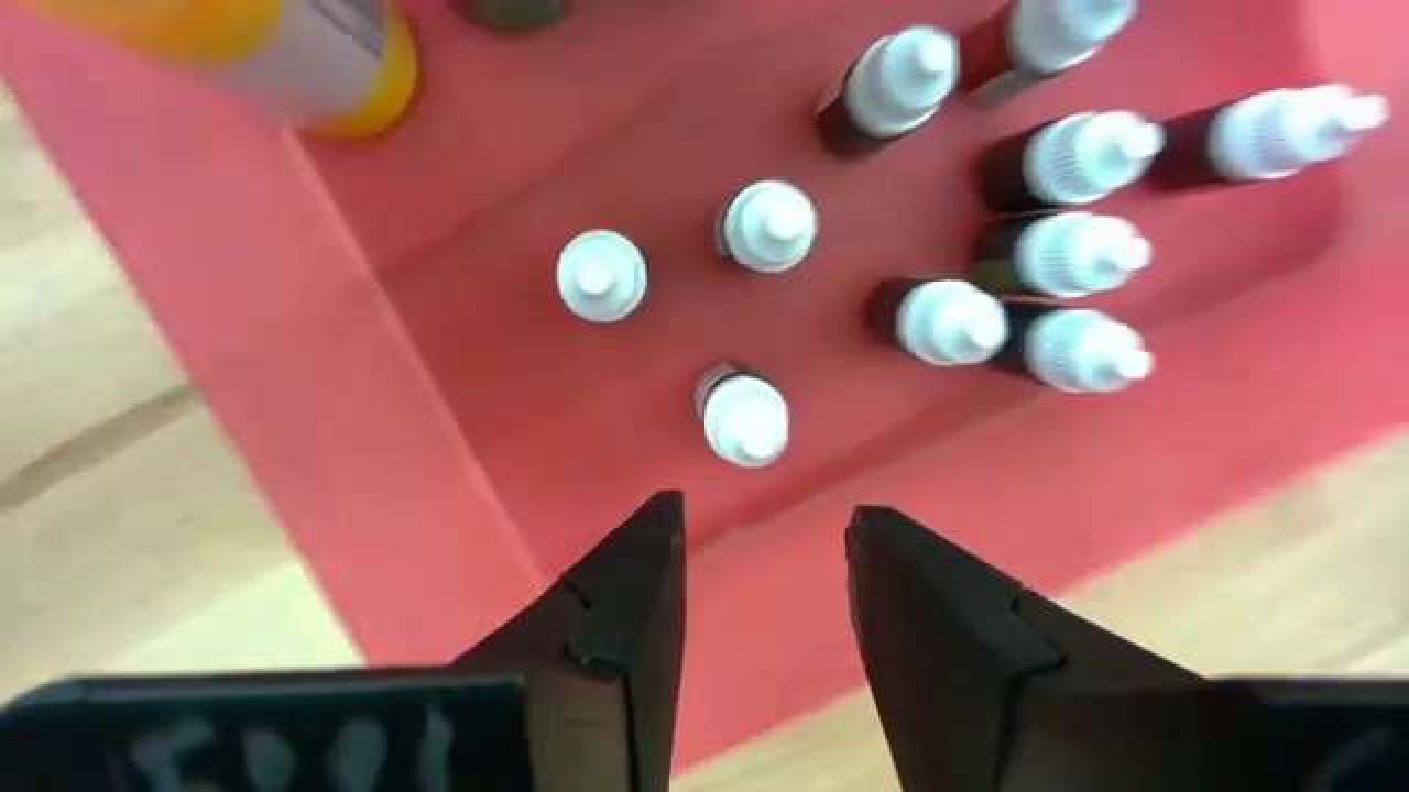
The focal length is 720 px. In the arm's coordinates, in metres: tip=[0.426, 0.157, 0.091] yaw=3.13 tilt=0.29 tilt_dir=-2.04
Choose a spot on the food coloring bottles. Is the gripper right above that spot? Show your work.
Food coloring bottles: pixel (947, 320)
Where the gripper would land: (714, 451)
Offset right in the image ≈ 0.040 m
Offset up in the image ≈ 0.032 m
Image right, in the arm's axes = (cos(yaw), sin(yaw)) = (cos(3.13), sin(3.13)) = (-1.000, 0.012)
Image up, in the arm's axes = (-sin(yaw), cos(yaw)) = (-0.012, -1.000)
Move = offset right × image right + offset up × image up = 0.040 × (-1.000, 0.012) + 0.032 × (-0.012, -1.000) = (-0.040, -0.032) m
Goal = tip + move = (0.426, 0.157) + (-0.040, -0.032) = (0.386, 0.125) m
Length of the move = √((-0.040)² + (-0.032)²) = 0.051 m
Lined up (within 0.02 m)? 0.051 ≥ 0.02, so no
